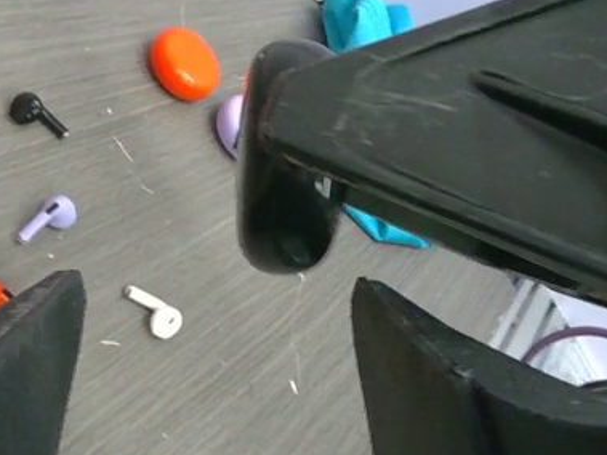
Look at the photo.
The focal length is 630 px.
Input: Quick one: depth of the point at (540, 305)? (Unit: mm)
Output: about 698 mm
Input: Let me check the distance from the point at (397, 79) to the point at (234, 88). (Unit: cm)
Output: about 35.8 cm
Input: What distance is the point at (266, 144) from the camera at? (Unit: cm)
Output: about 10.7 cm
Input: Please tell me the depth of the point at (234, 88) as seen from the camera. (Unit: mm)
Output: about 448 mm
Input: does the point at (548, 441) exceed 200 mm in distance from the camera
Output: no
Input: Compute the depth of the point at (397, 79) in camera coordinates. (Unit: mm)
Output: about 104 mm
